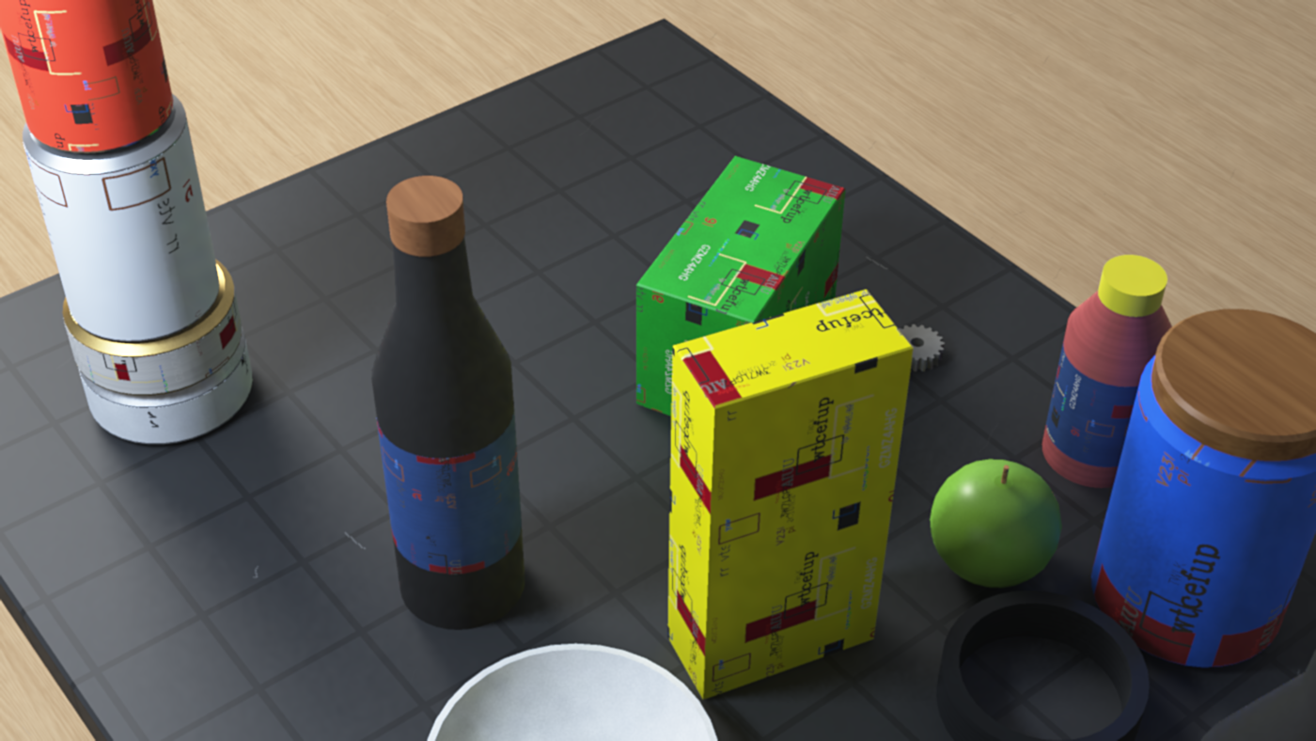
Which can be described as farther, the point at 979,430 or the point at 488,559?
the point at 979,430

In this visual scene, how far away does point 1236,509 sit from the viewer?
77.7cm

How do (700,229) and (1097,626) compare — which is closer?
(1097,626)

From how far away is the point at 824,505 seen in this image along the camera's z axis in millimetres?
783

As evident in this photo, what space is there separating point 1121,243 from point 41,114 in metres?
1.650

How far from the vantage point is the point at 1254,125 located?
2.424 m

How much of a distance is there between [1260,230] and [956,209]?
0.368m

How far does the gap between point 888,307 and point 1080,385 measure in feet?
0.533

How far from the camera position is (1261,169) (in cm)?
235.4

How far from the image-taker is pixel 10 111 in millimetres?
2428

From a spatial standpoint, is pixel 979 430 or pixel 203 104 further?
pixel 203 104

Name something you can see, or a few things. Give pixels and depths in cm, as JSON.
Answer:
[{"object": "bottle", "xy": [1104, 370], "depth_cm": 88.7}, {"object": "box", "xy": [782, 488], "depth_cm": 76.4}]

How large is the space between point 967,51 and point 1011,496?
5.838ft

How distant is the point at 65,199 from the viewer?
2.779 feet

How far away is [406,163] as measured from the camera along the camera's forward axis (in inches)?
44.61

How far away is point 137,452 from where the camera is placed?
952 millimetres

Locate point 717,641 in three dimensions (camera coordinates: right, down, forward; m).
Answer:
(0.026, 0.119, 0.815)

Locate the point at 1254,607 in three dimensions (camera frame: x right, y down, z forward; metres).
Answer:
(0.264, 0.105, 0.823)
